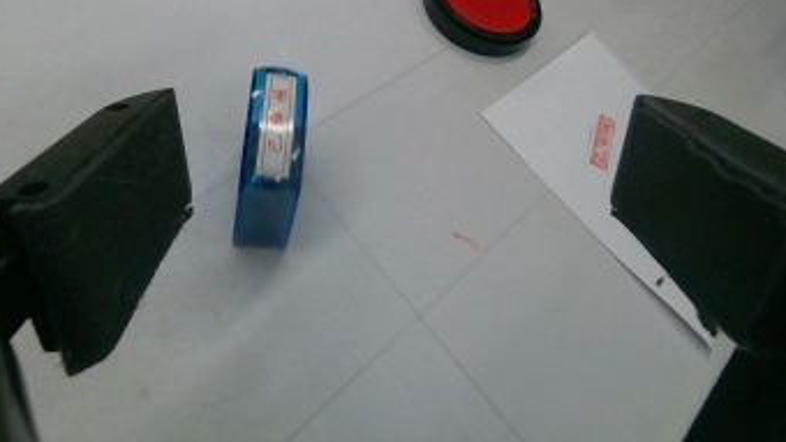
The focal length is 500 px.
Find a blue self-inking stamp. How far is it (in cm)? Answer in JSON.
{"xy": [273, 146], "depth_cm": 16.6}
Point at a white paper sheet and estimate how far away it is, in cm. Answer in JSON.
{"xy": [560, 119], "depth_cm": 26.7}
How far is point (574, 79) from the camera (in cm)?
28.5
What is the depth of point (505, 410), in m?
0.188
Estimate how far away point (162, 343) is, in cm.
17.0
